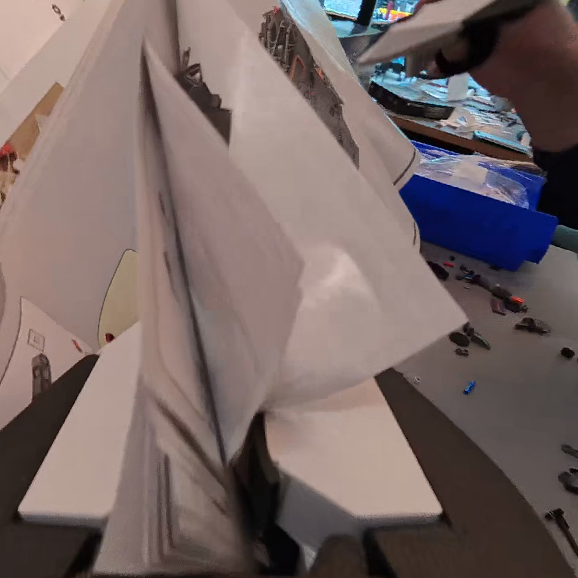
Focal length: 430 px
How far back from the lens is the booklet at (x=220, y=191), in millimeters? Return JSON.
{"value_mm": 71}
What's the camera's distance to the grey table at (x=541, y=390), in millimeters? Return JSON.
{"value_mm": 510}
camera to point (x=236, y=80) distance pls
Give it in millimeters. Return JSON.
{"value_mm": 74}
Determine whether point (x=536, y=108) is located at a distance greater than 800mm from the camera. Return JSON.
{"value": false}
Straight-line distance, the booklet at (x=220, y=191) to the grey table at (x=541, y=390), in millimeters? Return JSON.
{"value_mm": 538}
